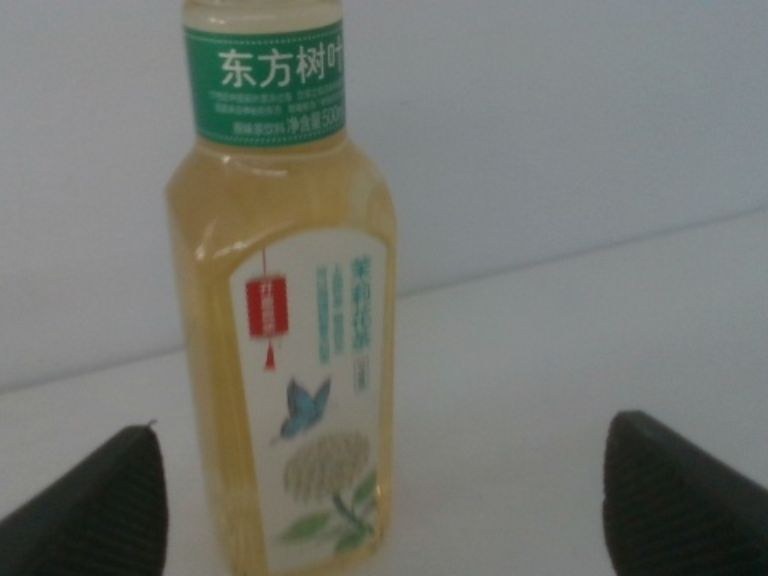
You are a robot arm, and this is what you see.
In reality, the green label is 3 centimeters wide.
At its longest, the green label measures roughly 4 centimeters.
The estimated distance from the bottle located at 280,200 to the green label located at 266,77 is 3 centimeters.
